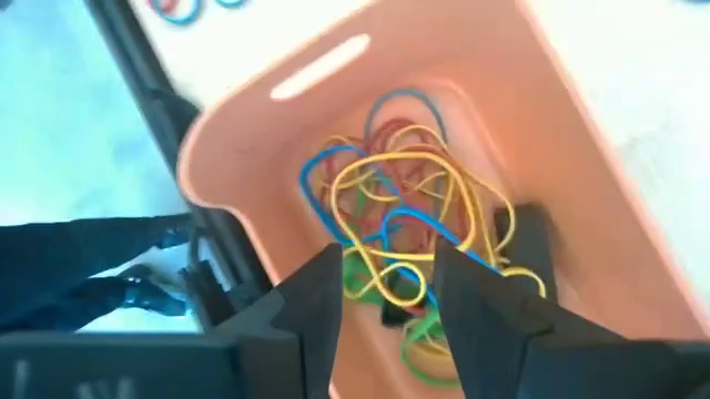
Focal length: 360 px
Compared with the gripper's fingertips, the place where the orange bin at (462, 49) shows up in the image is higher.
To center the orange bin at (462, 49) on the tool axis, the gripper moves 3.8 centimeters to the right and 6.2 centimeters up.
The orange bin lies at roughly 16.2 centimeters from the camera.
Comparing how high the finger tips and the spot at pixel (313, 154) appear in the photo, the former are lower.
